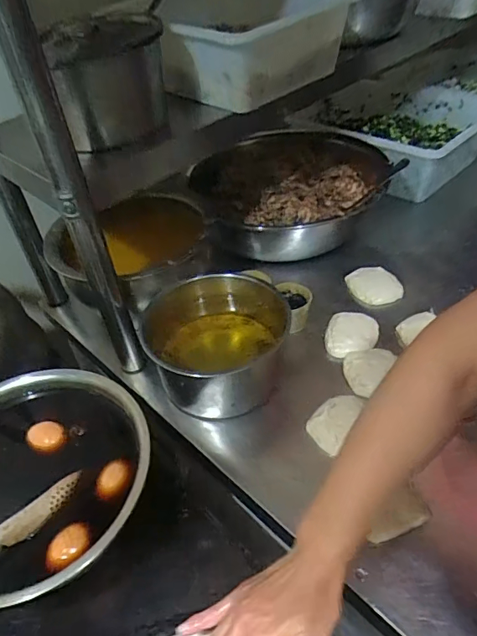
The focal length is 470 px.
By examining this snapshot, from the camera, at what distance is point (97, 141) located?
23.45 inches

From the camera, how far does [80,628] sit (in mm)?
449

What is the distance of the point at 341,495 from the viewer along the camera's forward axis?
40.7 cm

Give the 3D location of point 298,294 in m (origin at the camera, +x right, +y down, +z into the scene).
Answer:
(0.094, -0.036, 0.756)

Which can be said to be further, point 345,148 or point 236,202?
point 345,148

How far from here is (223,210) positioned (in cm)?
83.8

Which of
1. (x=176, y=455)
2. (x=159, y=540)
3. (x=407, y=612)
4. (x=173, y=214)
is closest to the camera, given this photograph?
(x=407, y=612)

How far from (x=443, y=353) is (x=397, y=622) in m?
0.270

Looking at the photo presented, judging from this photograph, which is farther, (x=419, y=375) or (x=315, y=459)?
(x=315, y=459)

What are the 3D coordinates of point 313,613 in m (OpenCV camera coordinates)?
(0.059, 0.235, 0.367)

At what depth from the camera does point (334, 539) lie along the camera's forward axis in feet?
1.298

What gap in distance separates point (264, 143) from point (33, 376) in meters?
0.631

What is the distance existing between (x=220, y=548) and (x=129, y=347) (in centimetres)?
32.0

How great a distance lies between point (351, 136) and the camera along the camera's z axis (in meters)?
1.029

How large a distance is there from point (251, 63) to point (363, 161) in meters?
0.432

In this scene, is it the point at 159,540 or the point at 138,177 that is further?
the point at 138,177

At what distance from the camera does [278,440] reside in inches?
25.36

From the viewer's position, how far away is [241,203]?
85.9 cm

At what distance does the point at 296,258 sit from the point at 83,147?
0.403 meters

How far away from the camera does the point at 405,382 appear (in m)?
0.403

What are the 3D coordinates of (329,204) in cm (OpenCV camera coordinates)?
(16.5, -20.5, 88.7)

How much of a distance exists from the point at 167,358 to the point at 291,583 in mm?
354

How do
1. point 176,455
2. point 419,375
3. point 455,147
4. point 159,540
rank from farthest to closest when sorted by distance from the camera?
point 455,147 > point 176,455 > point 159,540 > point 419,375
